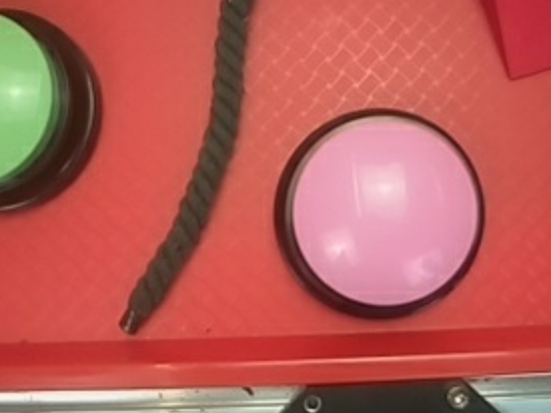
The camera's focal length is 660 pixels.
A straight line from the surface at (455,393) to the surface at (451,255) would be 60 mm long.
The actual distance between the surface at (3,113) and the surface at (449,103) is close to 188 mm.
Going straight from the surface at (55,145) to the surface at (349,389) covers 160 mm.
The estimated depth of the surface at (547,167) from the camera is 285 mm.
